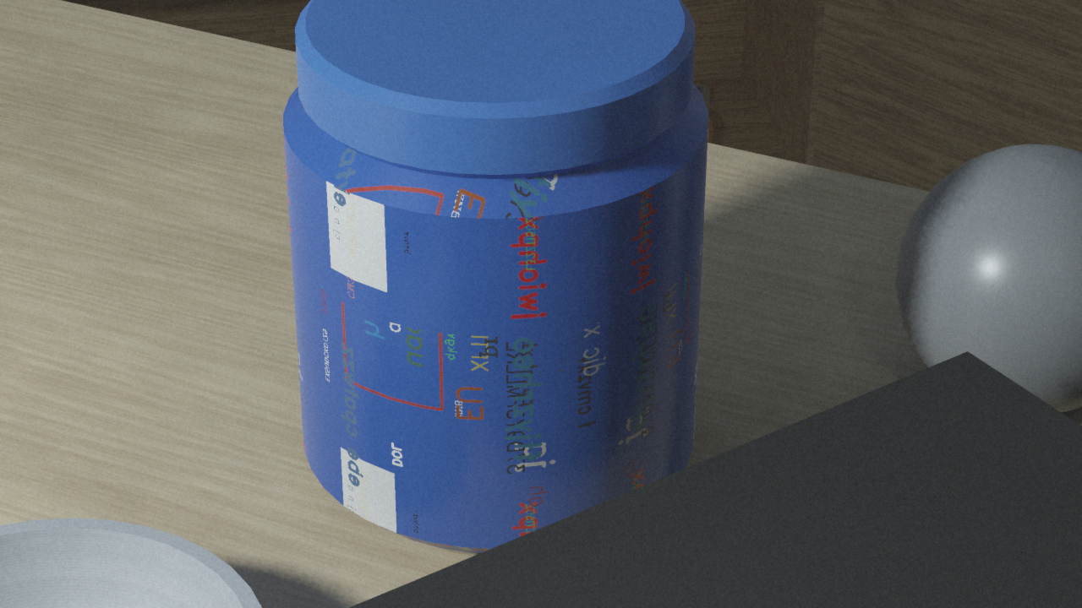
The distance between the lens and the ball at 1001,269 is forty-five centimetres.
The estimated distance from point 196,577 to the jar at 494,257 is eight centimetres.
The distance from the camera to the jar at 494,257 is forty centimetres.
